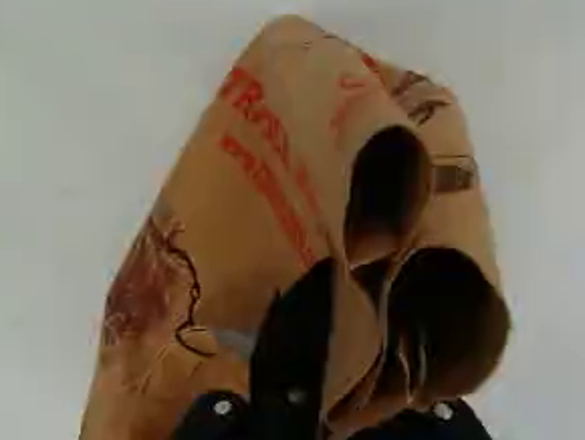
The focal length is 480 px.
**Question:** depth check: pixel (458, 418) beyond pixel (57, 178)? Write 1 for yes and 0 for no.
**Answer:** 0

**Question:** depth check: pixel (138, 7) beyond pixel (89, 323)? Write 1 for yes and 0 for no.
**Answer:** 0

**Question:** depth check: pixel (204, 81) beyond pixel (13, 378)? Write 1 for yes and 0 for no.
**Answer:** 0

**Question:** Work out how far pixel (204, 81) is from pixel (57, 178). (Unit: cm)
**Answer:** ~17.0cm

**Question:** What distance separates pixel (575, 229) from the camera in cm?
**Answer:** ~44.2cm

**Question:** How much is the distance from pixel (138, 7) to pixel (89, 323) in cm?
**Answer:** ~32.0cm

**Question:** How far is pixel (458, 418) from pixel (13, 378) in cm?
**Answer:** ~57.2cm

